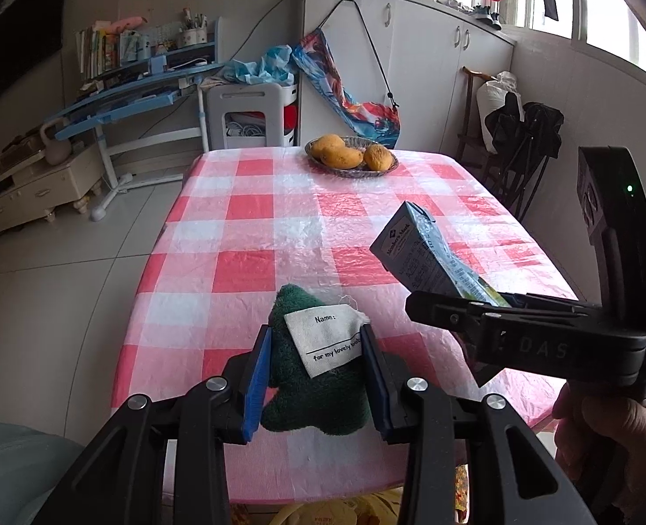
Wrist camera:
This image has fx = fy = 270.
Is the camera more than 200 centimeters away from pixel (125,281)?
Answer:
no
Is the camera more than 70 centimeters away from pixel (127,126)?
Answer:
yes
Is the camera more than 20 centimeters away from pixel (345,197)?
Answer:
yes
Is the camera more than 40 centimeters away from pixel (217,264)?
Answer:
no
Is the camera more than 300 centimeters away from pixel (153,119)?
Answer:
no
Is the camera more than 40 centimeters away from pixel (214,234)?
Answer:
no
